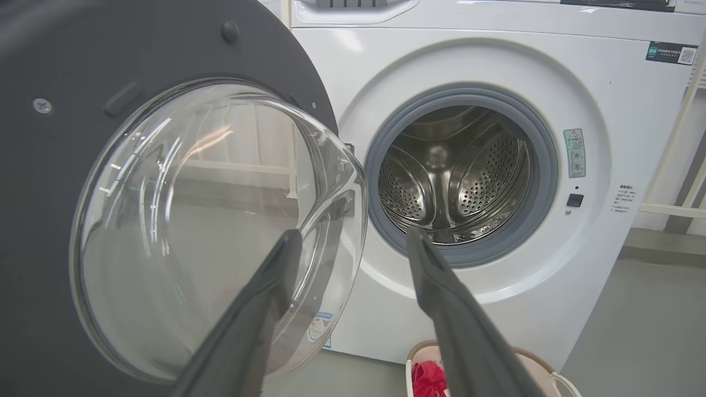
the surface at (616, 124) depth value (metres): 0.365
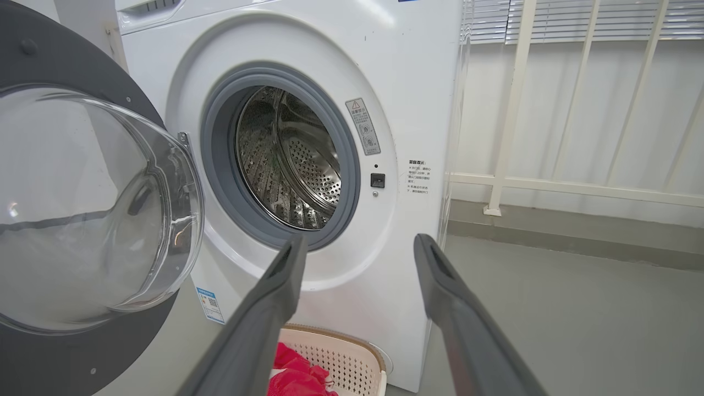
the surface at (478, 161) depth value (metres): 1.063
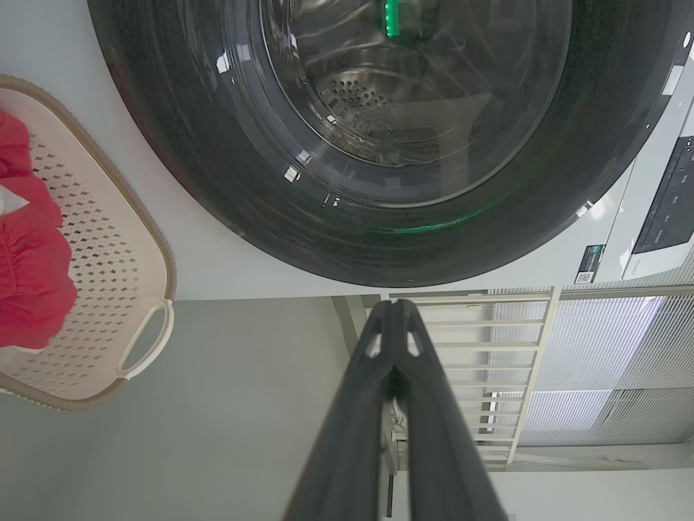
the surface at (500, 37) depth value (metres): 0.270
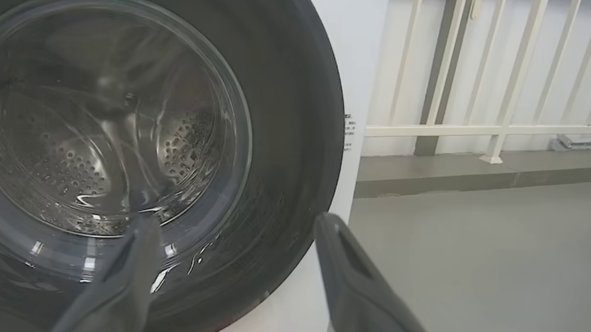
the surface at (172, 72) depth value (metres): 0.370
